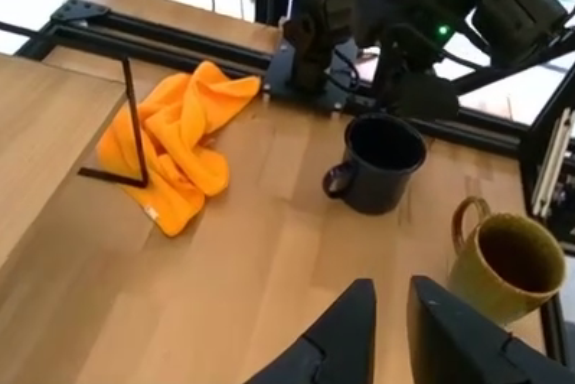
How far ahead along the tool axis is the brown mug from the TCP?
A. 305 mm B. 648 mm C. 144 mm

A

left or right of the jaws: the brown mug
A. left B. right

B

